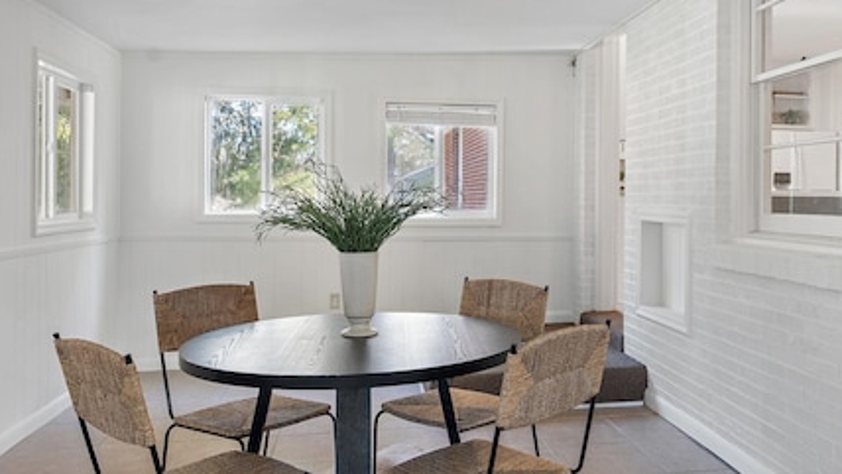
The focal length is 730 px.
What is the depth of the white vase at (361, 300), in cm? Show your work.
Edges: (358, 252), (358, 338)
True size ≈ 29.0 cm
Size in the image = 338 - 252 = 86 px
Depth = focal length · true size / size in the image = 730 · 29.0 / 86 = 246.2 cm
